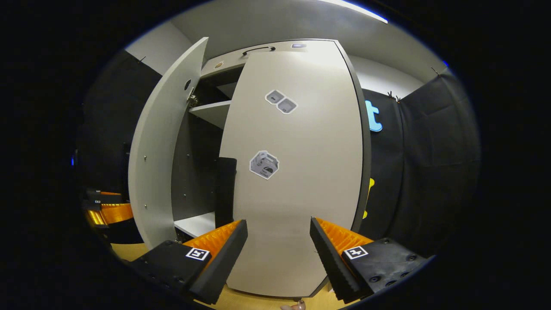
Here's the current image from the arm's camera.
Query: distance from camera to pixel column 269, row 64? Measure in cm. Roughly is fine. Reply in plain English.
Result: The camera is separated from pixel column 269, row 64 by 23cm.
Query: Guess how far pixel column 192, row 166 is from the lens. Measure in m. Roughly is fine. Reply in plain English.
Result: The range from the camera to pixel column 192, row 166 is 0.43m.
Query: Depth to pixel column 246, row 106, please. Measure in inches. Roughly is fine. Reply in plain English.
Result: The distance from the camera to pixel column 246, row 106 is 9in.
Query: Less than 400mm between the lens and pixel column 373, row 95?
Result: no
